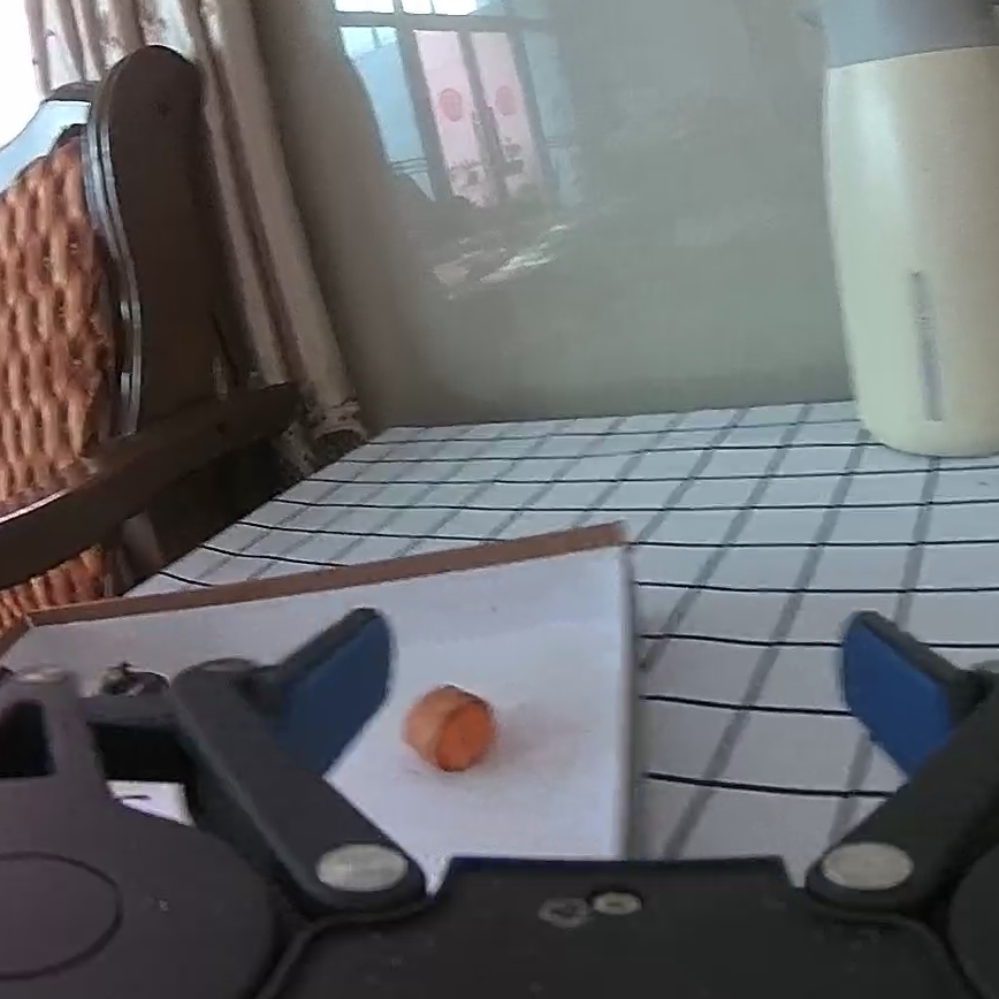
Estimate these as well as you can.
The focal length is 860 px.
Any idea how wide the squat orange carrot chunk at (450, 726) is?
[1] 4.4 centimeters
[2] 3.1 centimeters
2
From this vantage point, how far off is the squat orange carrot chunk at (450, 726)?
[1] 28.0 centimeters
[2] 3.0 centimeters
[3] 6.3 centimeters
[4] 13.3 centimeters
1
